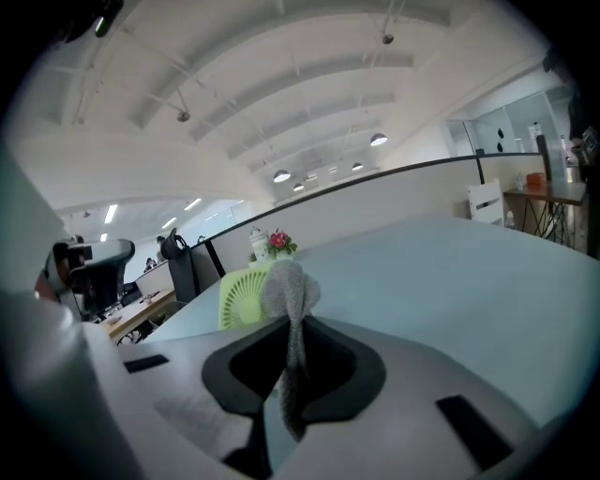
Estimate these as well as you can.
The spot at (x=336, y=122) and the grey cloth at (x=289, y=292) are 519.0 cm apart.
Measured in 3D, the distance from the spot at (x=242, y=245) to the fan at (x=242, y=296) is 65.2 cm.
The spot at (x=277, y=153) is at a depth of 431.0 cm.
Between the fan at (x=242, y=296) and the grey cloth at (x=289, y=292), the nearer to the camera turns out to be the grey cloth.
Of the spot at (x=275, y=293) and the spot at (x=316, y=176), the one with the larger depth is the spot at (x=316, y=176).
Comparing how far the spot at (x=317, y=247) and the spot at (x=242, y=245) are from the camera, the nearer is the spot at (x=317, y=247).
